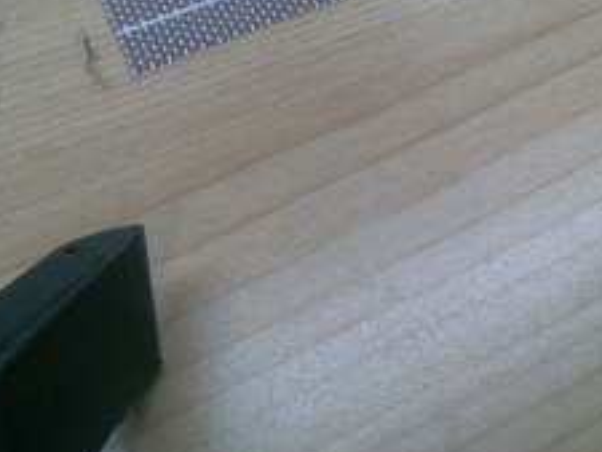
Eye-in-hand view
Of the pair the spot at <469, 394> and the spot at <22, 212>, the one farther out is the spot at <22, 212>.
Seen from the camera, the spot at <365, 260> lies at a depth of 10.9 cm.
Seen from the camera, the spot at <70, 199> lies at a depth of 12.2 cm.
